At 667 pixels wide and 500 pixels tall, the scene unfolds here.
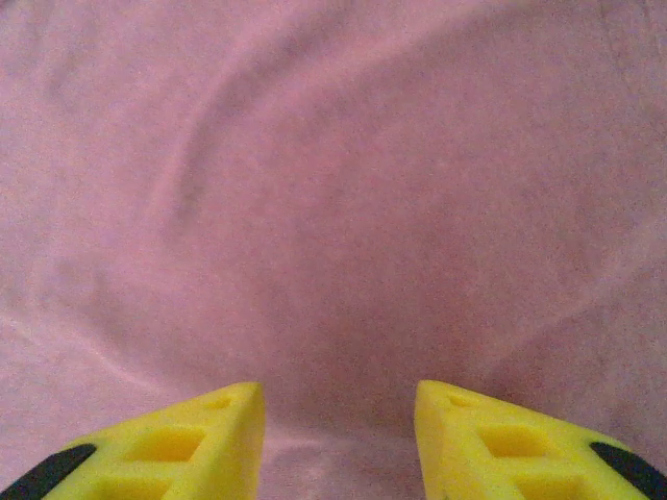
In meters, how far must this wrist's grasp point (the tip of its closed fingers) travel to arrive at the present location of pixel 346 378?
0.009

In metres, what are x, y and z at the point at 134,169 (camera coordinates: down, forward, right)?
(-0.021, 0.112, -0.056)

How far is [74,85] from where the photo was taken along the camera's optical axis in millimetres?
115

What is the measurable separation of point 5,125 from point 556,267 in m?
0.158

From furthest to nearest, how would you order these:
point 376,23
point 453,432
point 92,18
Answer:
point 92,18 > point 376,23 > point 453,432

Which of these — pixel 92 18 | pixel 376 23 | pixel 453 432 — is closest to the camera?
pixel 453 432

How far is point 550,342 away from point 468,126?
0.050 metres

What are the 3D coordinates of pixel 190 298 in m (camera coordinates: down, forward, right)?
(0.014, 0.112, -0.041)

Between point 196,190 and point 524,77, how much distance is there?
0.083 m

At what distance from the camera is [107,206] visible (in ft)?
0.382

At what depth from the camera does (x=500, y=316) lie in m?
0.090

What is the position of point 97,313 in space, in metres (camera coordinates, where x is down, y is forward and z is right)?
(0.020, 0.122, -0.072)

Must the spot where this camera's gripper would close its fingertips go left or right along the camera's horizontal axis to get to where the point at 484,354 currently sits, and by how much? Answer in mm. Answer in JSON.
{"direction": "right", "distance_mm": 33}

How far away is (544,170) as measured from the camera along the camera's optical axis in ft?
0.277

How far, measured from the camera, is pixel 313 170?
98 millimetres

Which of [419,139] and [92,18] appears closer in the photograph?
[419,139]

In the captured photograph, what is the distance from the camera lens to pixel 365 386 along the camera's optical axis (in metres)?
0.101

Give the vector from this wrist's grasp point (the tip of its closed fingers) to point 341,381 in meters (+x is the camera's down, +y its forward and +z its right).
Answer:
(-0.001, 0.009, 0.001)

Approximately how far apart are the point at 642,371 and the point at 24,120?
17.4 cm

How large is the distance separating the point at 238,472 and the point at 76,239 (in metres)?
0.088

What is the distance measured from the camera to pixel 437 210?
9.1 cm

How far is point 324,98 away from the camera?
0.314 ft

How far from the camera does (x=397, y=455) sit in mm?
100

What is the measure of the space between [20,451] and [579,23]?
7.89 inches

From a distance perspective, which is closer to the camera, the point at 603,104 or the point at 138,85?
the point at 603,104

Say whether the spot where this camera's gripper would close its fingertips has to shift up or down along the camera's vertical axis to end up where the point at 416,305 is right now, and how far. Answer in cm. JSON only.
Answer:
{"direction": "up", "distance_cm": 2.1}
